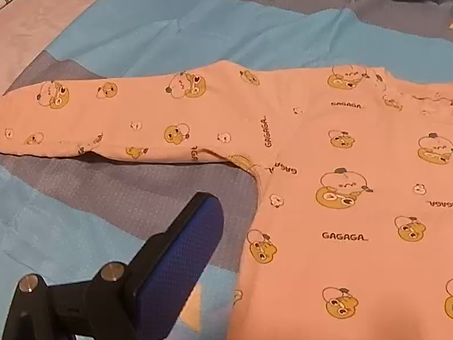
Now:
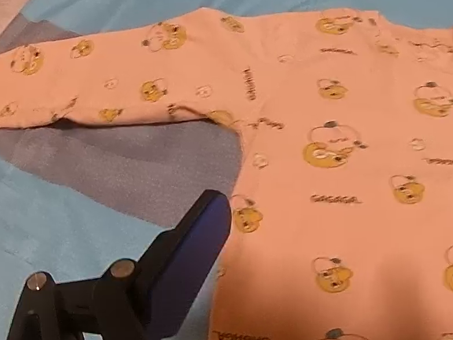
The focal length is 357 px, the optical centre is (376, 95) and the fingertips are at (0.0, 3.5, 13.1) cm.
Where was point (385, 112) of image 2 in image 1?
[390, 160]
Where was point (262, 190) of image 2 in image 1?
[277, 227]
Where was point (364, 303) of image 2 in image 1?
[370, 329]
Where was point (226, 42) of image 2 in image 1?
[244, 94]
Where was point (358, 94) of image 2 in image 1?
[366, 144]
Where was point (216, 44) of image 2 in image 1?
[235, 95]
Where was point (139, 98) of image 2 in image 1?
[163, 140]
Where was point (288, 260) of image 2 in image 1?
[300, 288]
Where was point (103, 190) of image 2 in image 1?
[127, 220]
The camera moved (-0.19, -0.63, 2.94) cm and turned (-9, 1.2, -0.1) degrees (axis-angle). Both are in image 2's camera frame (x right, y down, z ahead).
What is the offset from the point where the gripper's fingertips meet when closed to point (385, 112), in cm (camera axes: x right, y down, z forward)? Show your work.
In image 1: (390, 160)
Lens distortion: small
With the camera's turn undone = (390, 160) rotated by (9, -1.2, 0.1) degrees = (382, 103)
Disparity in y = 103 − 112 = -9 px, too small to triangulate
Estimated depth ≈ 31.1 cm
Right of the camera = (x − centre x) × depth / focal length = (385 − 376) × 31.1 / 357 = 0.8 cm
Down from the camera = (y − centre y) × depth / focal length = (112 − 95) × 31.1 / 357 = 1.5 cm
Offset = (right, down, depth) − fingertips = (0.8, 1.5, 31.1) − (0.0, 3.5, 13.1) = (0.8, -2.0, 18.0) cm
Would closing now pinch that exact spot? no
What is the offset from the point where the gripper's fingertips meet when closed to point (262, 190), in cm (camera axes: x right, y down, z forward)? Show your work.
In image 1: (277, 227)
Lens distortion: too large to triangulate
Estimated depth ≈ 23.1 cm
Right of the camera ≈ -7.9 cm
Down from the camera ≈ 6.6 cm
Offset = (right, down, depth) − fingertips = (-7.9, 6.6, 23.1) − (0.0, 3.5, 13.1) = (-7.9, 3.1, 10.0) cm
Would closing now pinch that exact spot? no
